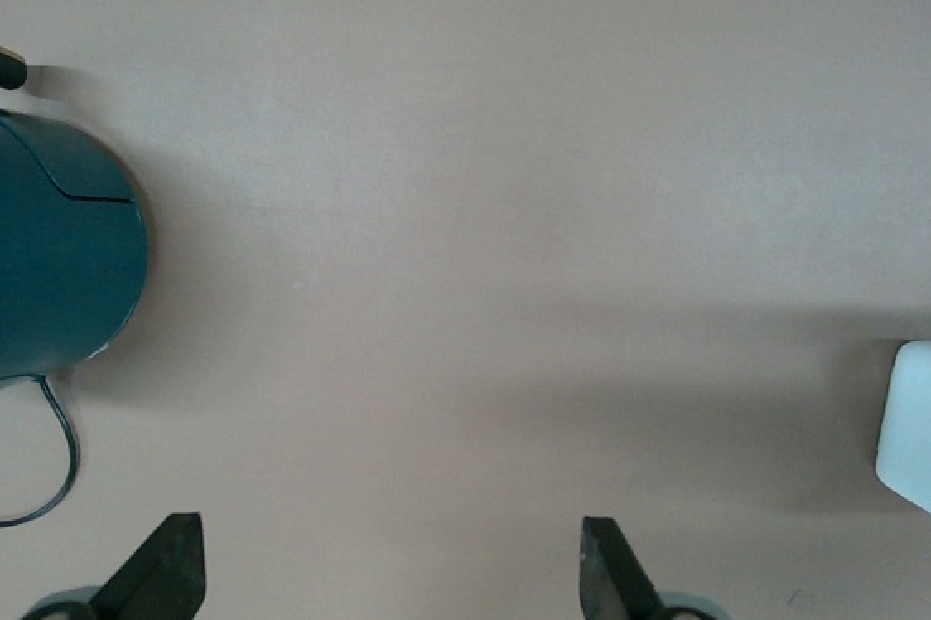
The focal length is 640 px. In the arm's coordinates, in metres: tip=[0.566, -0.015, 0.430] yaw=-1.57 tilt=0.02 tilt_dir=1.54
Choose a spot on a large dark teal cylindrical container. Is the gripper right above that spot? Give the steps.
Large dark teal cylindrical container: at (20, 224)
Where the gripper would land: (429, 341)
Offset right in the image ≈ -0.260 m
Offset up in the image ≈ 0.104 m
Image right, in the arm's axes = (cos(yaw), sin(yaw)) = (cos(-1.57), sin(-1.57)) = (0.001, -1.000)
Image up, in the arm's axes = (-sin(yaw), cos(yaw)) = (1.000, 0.001)
Move = offset right × image right + offset up × image up = -0.260 × (0.001, -1.000) + 0.104 × (1.000, 0.001) = (0.104, 0.260) m
Target = tip + move = (0.566, -0.015) + (0.104, 0.260) = (0.670, 0.245) m
Length of the move = √(0.104² + 0.260²) = 0.280 m
Lined up (within 0.02 m)? 0.280 ≥ 0.02, so no
